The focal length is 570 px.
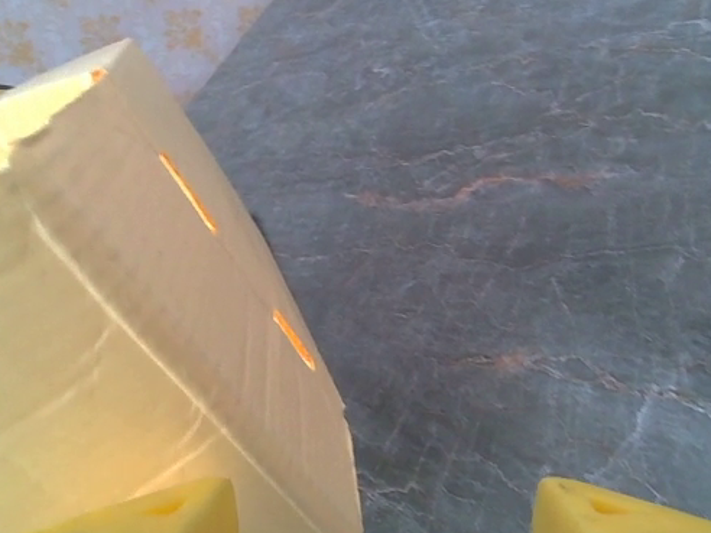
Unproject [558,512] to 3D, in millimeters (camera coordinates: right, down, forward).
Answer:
(29, 36, 79)

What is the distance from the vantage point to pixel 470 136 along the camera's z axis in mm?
348

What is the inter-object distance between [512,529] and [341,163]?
279mm

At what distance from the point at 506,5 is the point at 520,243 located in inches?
7.93

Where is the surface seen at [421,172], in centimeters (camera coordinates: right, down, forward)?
(4.2, -5.9, 35.9)

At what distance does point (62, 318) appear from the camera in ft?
0.282

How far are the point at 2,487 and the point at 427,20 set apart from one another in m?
0.433

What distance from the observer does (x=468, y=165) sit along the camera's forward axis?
33.6cm

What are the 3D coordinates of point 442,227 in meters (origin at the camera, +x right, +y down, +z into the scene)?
(0.050, -0.022, 0.323)

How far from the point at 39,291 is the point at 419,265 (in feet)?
0.824

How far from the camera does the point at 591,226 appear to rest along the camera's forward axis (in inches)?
10.39

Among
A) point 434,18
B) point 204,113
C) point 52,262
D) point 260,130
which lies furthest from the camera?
point 204,113

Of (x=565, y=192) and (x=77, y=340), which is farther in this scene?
(x=565, y=192)

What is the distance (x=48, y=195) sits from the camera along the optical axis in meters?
0.078

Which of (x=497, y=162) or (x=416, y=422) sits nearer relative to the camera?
(x=416, y=422)

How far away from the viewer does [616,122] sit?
0.285m

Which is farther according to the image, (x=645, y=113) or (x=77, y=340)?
(x=645, y=113)

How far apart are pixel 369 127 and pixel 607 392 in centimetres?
26.6

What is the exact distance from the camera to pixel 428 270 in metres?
0.314

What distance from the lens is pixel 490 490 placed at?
23.1 centimetres

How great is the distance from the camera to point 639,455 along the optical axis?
7.97 inches

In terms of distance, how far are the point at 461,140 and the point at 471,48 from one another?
8.5 centimetres

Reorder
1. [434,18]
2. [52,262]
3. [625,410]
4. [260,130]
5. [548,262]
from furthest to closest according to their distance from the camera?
[260,130]
[434,18]
[548,262]
[625,410]
[52,262]
